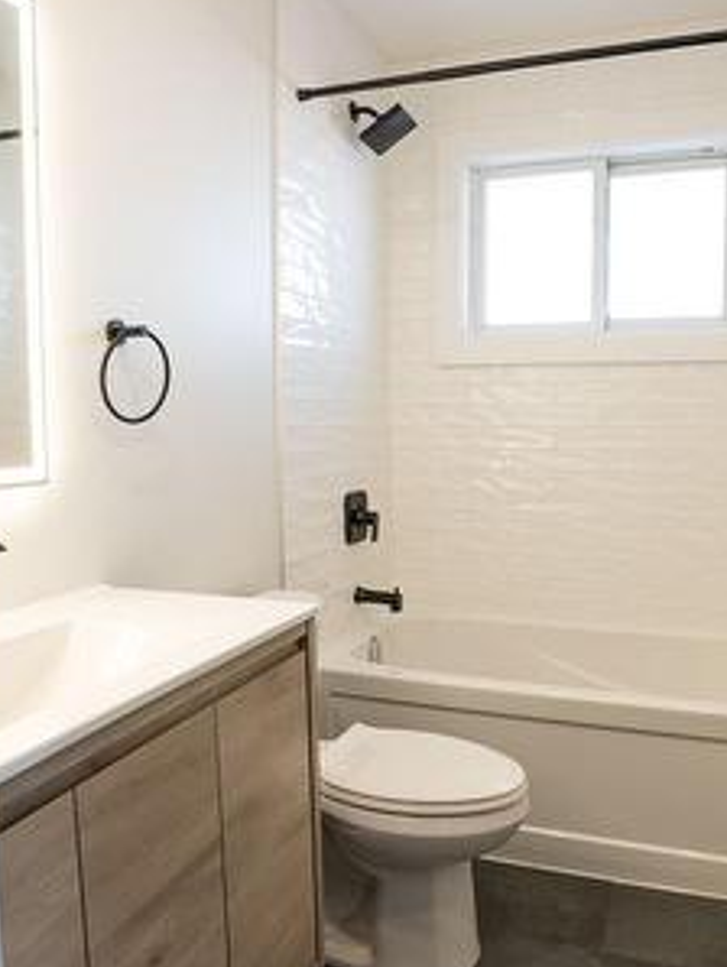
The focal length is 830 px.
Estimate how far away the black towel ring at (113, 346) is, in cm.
164.4
